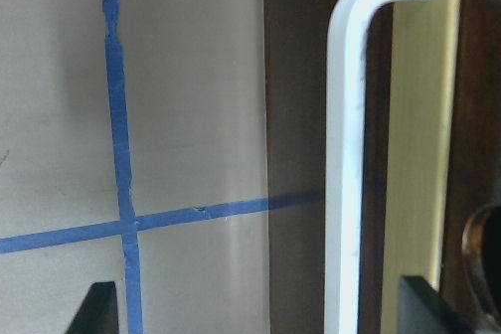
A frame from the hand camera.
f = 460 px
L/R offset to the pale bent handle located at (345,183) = right 3 cm
